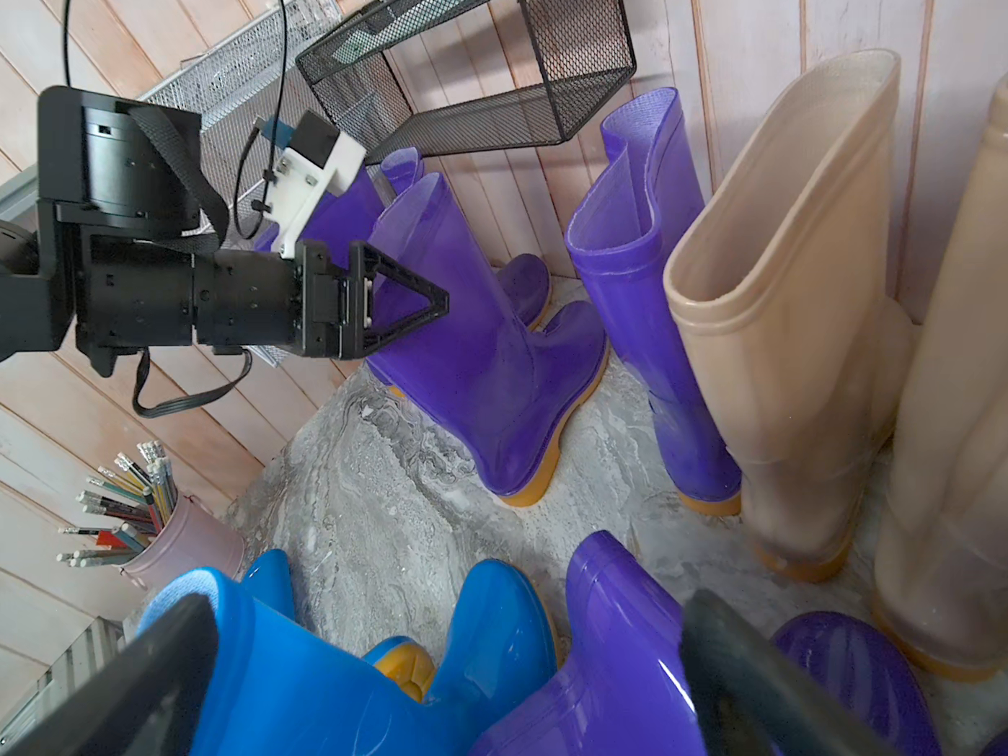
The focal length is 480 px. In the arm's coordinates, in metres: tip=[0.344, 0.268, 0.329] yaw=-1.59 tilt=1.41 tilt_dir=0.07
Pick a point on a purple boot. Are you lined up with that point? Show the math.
Purple boot: pixel (483, 367)
Going straight down, the gripper lands: below the picture
Error right in the picture ≈ -0.057 m
Error up in the picture ≈ 0.281 m
Picture right, in the arm's axes = (cos(yaw), sin(yaw)) = (cos(-1.59), sin(-1.59)) = (-0.019, -1.000)
Picture up, in the arm's axes = (-sin(yaw), cos(yaw)) = (1.000, -0.019)
Move = error right × picture right + error up × picture up = -0.057 × (-0.019, -1.000) + 0.281 × (1.000, -0.019) = (0.282, 0.052) m
Target = tip + move = (0.344, 0.268) + (0.282, 0.052) = (0.626, 0.320) m
Length of the move = √(0.282² + 0.052²) = 0.287 m
Lined up (within 0.02 m)? 0.287 ≥ 0.02, so no
